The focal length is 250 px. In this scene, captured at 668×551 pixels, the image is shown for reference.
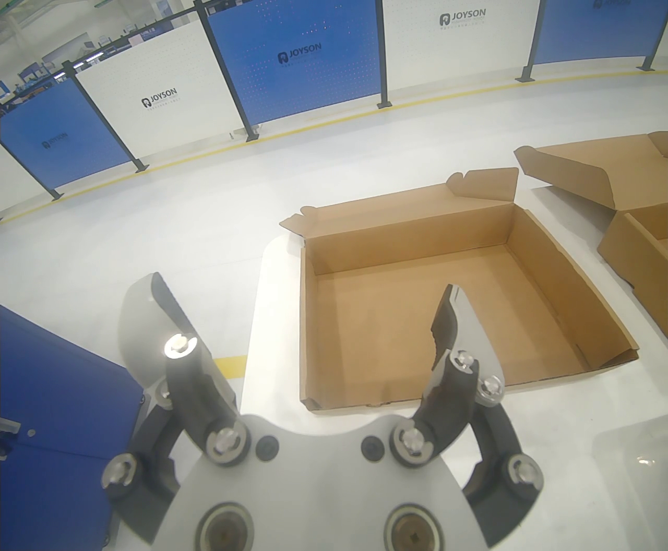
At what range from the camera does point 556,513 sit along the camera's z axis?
0.618ft

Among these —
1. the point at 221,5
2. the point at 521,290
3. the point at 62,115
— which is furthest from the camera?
the point at 62,115

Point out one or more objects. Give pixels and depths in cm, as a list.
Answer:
- partition panels [291,56]: 224.8 cm

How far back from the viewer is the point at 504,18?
1.998m

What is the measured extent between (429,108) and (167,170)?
286.8cm

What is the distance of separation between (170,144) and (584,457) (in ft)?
12.308

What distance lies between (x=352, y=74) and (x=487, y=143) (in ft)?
4.938

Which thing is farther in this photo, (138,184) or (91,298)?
(138,184)

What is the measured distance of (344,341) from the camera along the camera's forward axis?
1.090 ft

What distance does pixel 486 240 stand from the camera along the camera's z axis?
0.375 m

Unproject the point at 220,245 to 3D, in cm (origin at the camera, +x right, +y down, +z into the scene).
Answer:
(-71.0, -20.8, 170.9)

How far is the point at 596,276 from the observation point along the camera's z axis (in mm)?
314

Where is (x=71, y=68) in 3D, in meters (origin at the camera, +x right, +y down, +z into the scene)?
(-2.472, -2.030, 2.134)

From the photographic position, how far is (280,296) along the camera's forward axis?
1.324ft

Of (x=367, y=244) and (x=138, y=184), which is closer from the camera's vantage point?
(x=367, y=244)

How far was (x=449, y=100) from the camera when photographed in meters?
2.405

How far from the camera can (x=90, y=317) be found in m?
1.520

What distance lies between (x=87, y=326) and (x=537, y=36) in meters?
4.416
